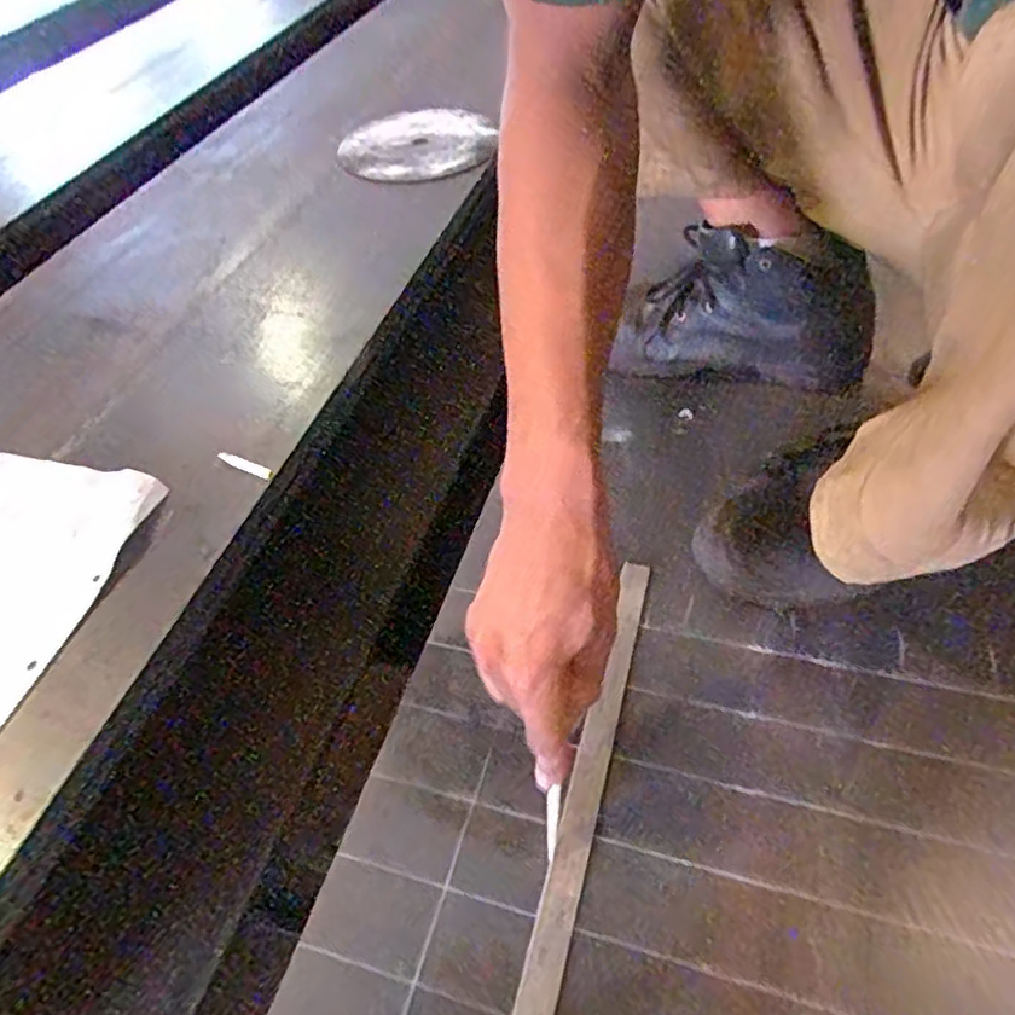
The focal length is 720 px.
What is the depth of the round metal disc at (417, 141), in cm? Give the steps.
Opposite edges: (337, 157), (498, 135)
Real size ≈ 25.4 cm
Size in the image = √((498 − 337)² + (157 − 135)²) = 162 px
Distance from the camera = focal length × real size / size in the image = 720 × 25.4 / 162 = 112.9 cm
